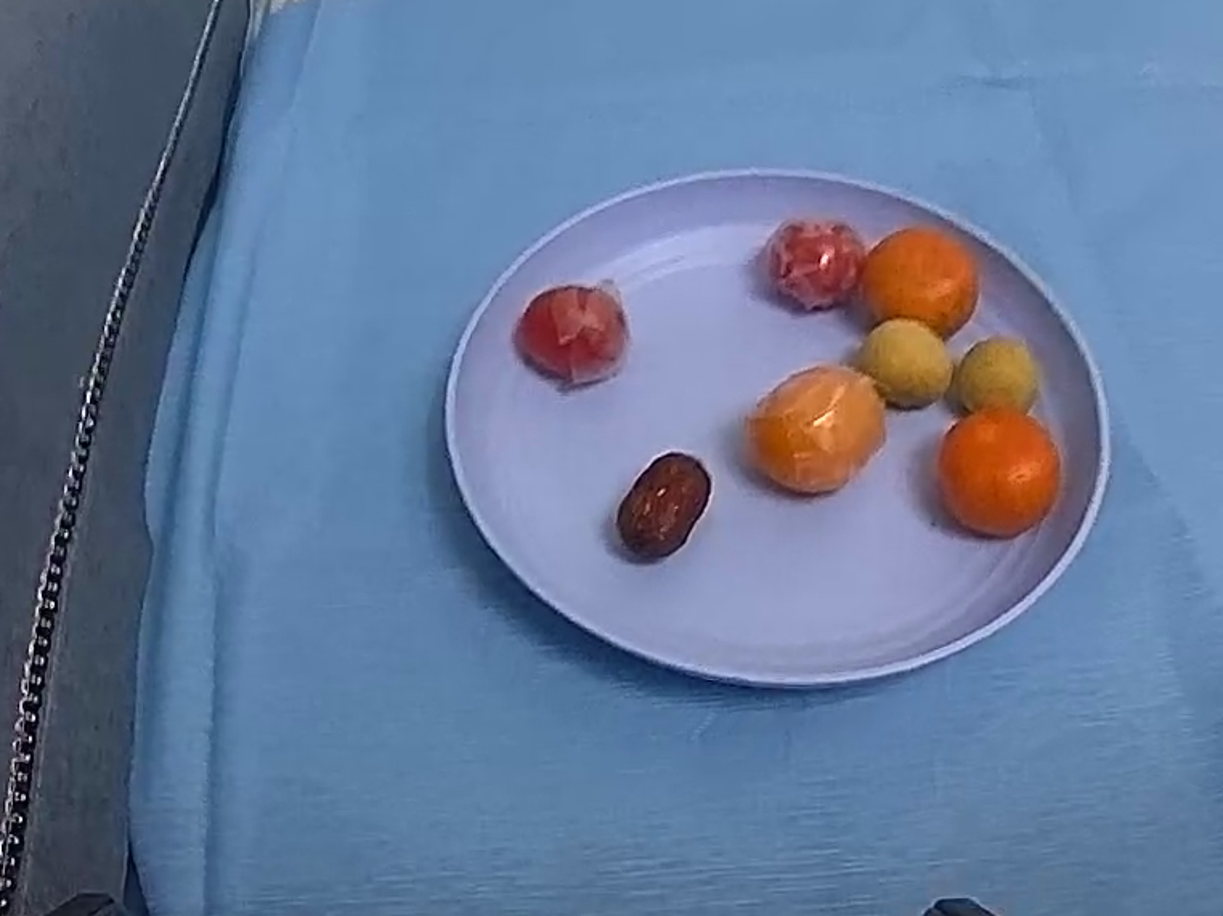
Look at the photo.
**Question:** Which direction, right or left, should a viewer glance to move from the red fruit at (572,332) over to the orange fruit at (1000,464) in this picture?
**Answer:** Right

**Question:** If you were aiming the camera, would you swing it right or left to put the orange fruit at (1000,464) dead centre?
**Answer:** Right

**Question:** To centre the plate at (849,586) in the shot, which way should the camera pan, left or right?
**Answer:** Right

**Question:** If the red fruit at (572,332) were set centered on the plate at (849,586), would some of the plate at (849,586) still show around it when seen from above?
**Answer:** Yes

